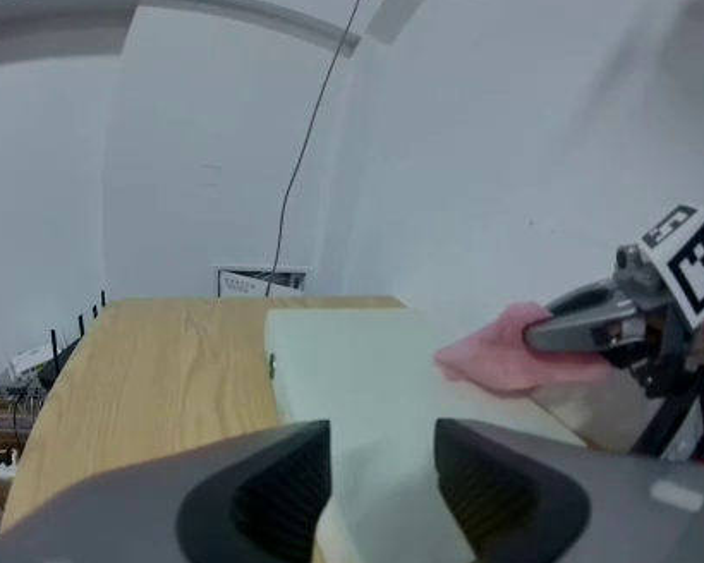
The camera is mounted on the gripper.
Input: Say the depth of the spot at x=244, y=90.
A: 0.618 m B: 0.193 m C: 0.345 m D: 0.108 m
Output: A
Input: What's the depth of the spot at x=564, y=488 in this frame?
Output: 0.035 m
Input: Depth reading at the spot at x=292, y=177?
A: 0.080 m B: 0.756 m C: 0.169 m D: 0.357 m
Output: B
